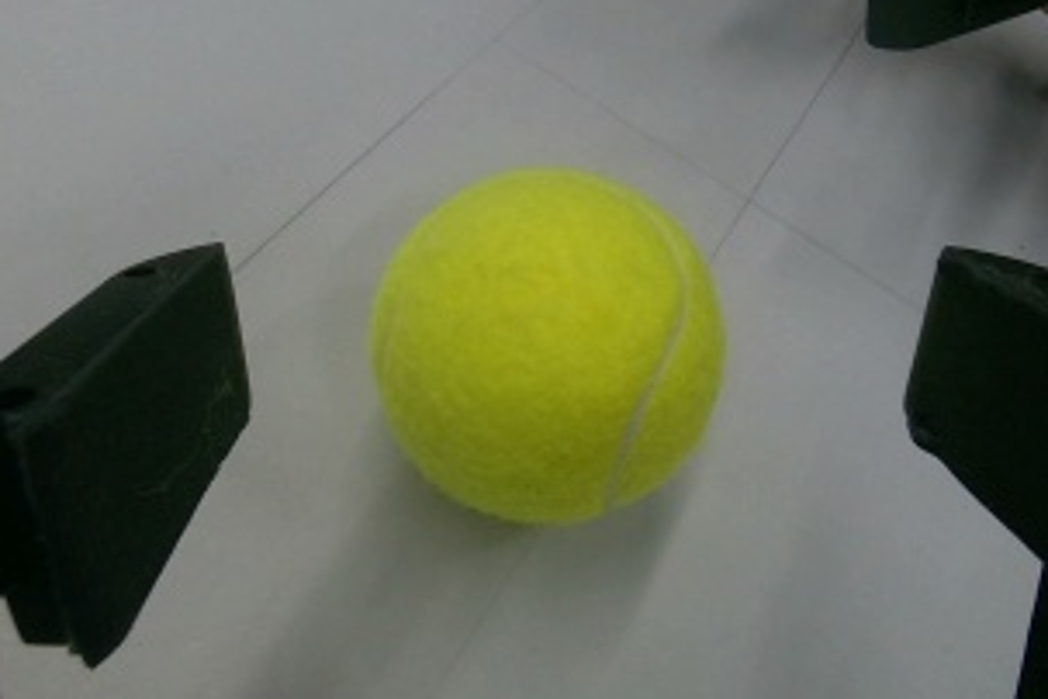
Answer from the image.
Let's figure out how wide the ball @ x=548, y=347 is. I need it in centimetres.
Roughly 6.2 centimetres.
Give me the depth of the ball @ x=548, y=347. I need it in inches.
Roughly 4.5 inches.
